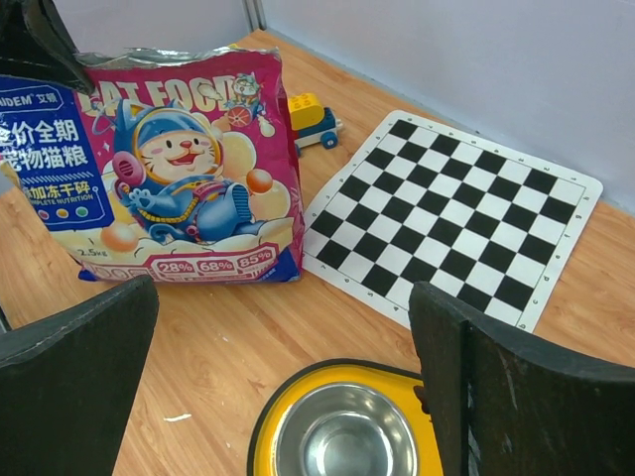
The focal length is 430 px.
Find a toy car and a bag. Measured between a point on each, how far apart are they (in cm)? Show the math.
Toy car: at (316, 124), depth ≈ 67.8 cm
Bag: at (152, 168), depth ≈ 41.5 cm
Difference across the image ≈ 20.4 cm
Depth difference = 67.8 − 41.5 = 26.3 cm
Total distance = √(difference across the image² + depth difference²) = √(20.4² + 26.3²) = 33.3 cm
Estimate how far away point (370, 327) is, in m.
0.527
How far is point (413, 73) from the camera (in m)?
0.718
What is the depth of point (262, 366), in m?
0.521
